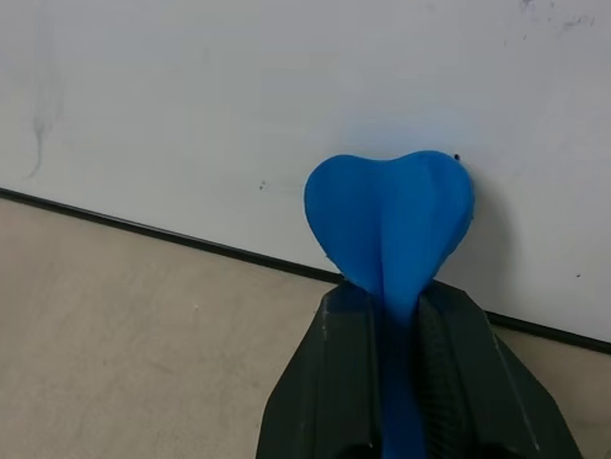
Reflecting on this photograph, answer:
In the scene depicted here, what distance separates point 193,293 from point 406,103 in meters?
0.08

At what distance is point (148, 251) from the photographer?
0.464ft

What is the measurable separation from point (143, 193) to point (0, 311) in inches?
2.25

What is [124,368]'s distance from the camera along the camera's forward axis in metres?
0.13

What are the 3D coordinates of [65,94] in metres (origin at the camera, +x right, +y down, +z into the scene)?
(-0.053, -0.030, 0.110)

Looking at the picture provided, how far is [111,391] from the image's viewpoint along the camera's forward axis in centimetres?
12.8

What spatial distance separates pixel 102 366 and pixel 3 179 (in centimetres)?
6.3

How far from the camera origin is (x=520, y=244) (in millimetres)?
95

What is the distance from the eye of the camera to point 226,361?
128 mm

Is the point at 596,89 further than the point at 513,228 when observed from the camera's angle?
No

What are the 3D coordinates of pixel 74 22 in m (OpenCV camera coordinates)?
(-0.044, -0.040, 0.096)

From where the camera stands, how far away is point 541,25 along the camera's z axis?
69mm

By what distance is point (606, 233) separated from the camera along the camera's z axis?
87mm

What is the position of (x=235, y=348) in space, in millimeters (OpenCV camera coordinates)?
(-18, 32, 129)

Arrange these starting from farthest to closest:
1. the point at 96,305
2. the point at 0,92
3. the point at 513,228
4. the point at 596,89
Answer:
the point at 96,305 → the point at 0,92 → the point at 513,228 → the point at 596,89

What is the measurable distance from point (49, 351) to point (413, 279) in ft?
0.34

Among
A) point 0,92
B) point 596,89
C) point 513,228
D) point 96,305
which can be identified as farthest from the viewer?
point 96,305

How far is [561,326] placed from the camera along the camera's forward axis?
107 mm

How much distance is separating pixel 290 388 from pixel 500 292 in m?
0.06

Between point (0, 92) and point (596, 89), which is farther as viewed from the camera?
point (0, 92)

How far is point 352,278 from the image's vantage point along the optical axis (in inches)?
3.54

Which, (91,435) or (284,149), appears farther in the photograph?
(91,435)
